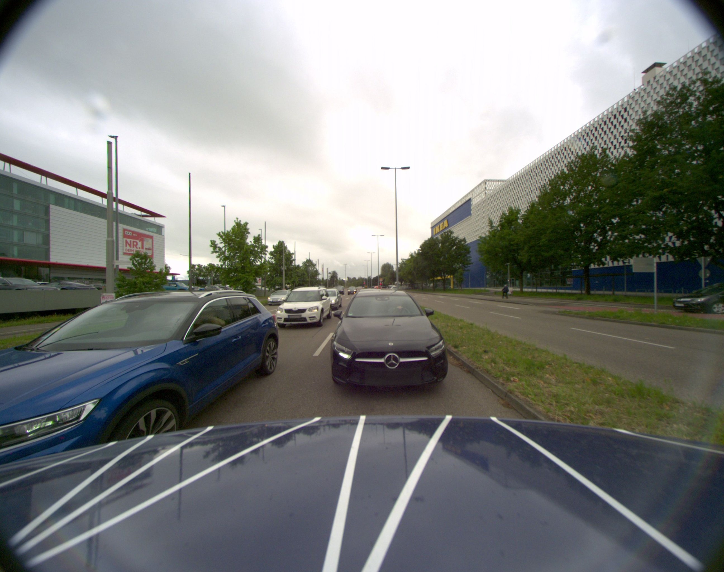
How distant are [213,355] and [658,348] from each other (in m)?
10.2

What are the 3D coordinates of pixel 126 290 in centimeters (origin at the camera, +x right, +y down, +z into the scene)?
(-1627, 15, 1744)

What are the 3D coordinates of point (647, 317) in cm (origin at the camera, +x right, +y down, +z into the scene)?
(1337, 134, 1196)

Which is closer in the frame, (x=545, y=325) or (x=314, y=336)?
(x=314, y=336)

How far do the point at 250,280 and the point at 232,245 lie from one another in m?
5.26

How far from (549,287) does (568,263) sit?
88.6 ft

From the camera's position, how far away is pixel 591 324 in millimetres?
11225

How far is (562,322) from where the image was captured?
1165 cm

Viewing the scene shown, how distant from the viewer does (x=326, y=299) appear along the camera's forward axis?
11006mm

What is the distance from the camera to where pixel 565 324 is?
1090cm

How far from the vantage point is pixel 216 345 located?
316 cm

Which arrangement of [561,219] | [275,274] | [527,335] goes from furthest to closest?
1. [275,274]
2. [561,219]
3. [527,335]

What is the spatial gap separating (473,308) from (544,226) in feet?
68.3

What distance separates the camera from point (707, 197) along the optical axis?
54.2 ft

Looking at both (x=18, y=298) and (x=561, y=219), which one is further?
(x=561, y=219)

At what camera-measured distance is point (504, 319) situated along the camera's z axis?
41.4 ft

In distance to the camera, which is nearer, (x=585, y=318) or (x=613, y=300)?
(x=585, y=318)

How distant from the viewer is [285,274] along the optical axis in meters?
45.3

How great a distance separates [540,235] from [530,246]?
2.31 m

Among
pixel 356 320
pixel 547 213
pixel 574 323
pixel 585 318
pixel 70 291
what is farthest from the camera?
pixel 547 213

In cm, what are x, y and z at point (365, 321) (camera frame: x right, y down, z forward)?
(5, 75, 577)

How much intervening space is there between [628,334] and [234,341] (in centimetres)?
1201

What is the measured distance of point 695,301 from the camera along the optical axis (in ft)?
44.8
